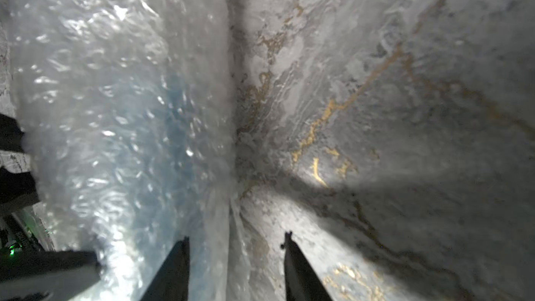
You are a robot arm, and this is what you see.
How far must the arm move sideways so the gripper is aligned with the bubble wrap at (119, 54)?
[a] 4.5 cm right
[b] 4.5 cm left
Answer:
[b]
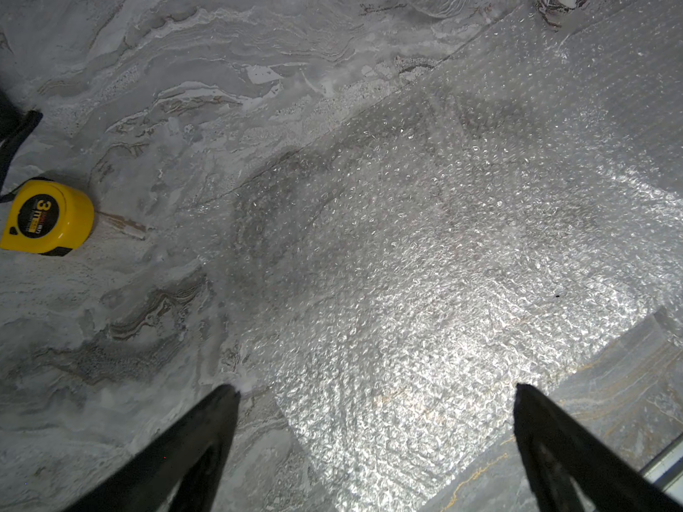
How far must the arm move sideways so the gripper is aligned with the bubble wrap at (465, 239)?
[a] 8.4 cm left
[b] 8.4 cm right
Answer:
[b]
